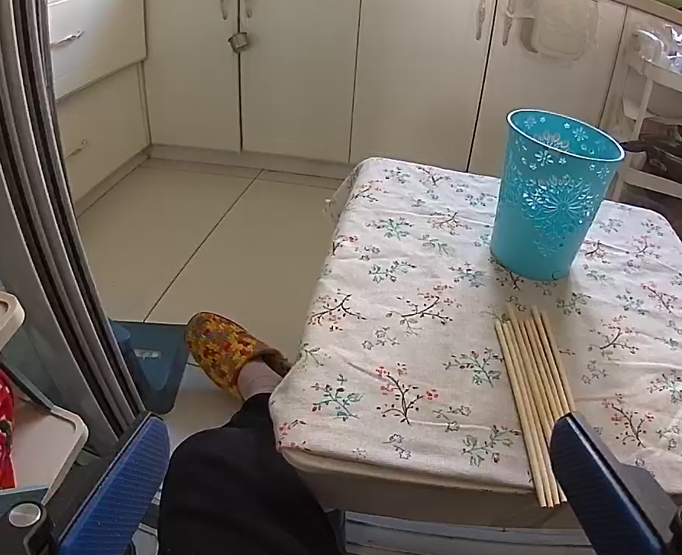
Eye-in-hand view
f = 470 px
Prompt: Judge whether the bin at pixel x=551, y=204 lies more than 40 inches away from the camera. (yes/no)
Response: No.

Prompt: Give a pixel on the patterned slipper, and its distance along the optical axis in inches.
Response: x=226, y=349, 31.5 inches

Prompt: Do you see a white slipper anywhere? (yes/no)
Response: No.

